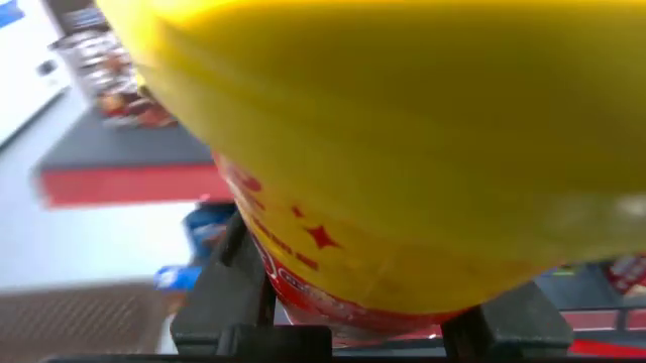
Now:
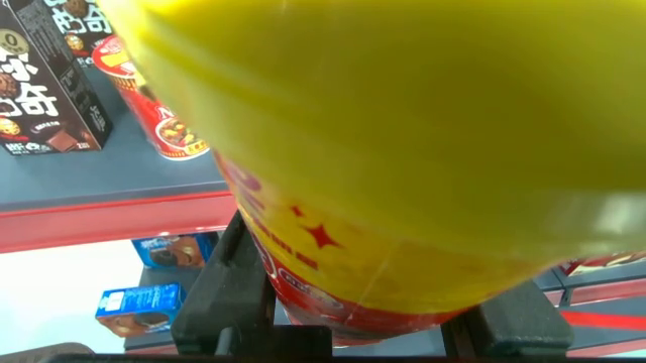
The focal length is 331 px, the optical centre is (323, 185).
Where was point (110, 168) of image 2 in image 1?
[186, 138]
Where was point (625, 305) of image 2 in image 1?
out of view
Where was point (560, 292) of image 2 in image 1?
[614, 313]
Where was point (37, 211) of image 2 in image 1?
[123, 170]
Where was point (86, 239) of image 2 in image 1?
[159, 200]
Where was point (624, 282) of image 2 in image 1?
out of view
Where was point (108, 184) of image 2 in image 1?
[184, 150]
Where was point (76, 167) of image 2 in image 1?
[157, 136]
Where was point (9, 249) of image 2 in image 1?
[96, 203]
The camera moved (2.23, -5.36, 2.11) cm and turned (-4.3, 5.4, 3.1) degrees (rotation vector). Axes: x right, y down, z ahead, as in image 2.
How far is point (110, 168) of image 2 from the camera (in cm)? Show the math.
Same point in image 1: (186, 138)
Lens distortion: small
With the camera's turn undone = (186, 138) rotated by (4.3, -5.4, -3.1) degrees = (143, 118)
Parallax in y = 118 - 168 = -50 px
Pixels from centre = 118 - 185 = -67 px
Depth = (focal length * move down - pixels from centre * move ahead) / parallax = (331 * (-5.36) - (-67) * 2.11) / (-50) = (-1774.16 - (-141.37)) / (-50) = -1632.79 / (-50) = 32.7 cm
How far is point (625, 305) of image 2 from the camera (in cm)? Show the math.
Same point in image 1: out of view, so can't triangulate
Depth ≈ 71.2 cm
